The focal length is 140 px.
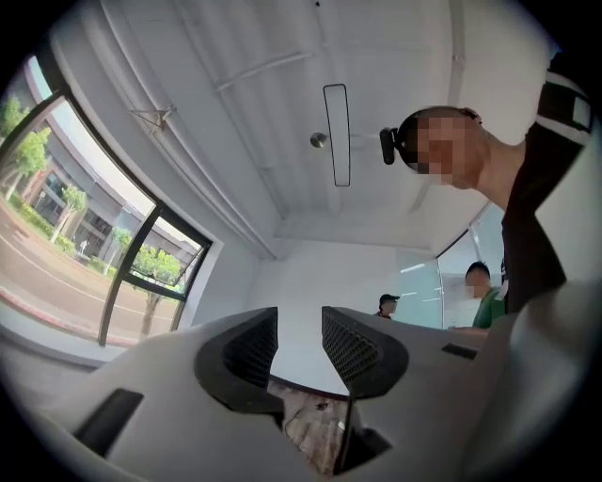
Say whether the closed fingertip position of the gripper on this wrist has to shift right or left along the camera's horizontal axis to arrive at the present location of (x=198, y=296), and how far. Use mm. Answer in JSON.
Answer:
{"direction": "left", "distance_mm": 1289}

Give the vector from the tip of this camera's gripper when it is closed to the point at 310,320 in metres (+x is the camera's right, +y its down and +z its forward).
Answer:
(0.150, 1.186, 1.887)

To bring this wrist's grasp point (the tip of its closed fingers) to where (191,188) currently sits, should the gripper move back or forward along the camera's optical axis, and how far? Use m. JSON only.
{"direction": "forward", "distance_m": 1.173}

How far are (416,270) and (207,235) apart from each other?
325.1 centimetres

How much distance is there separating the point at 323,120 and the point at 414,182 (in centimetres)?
179.4

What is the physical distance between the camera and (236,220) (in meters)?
1.67

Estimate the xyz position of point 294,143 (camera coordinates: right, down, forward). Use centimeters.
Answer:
(-8.5, -145.3, 191.2)

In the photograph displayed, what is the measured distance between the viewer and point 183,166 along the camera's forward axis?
96.3cm

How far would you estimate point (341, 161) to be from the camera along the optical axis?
1514 millimetres

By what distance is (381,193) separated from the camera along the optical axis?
2363 millimetres

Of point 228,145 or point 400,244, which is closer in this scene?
point 228,145

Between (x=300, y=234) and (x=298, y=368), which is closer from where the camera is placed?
(x=298, y=368)

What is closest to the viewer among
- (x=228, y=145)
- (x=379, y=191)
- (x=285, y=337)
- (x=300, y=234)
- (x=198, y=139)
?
(x=198, y=139)

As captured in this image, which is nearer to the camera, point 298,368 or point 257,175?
point 298,368

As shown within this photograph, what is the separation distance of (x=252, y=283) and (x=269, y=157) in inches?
89.69

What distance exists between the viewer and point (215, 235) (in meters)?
1.70

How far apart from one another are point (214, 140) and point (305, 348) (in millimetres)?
3037

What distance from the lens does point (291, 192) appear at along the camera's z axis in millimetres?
2822

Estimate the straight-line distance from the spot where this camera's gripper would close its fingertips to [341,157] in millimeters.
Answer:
1752

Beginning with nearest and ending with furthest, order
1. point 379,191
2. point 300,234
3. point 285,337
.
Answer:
point 285,337
point 379,191
point 300,234

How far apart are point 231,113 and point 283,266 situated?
2590 mm

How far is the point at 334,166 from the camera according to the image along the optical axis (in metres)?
1.60

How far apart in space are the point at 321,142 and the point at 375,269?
2.03m

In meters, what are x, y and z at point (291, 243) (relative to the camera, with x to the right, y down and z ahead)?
(-0.189, 0.077, 2.842)

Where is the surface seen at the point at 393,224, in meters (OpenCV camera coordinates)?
(1.860, -0.300, 2.540)

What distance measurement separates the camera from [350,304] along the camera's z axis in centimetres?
198.4

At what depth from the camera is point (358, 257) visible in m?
2.35
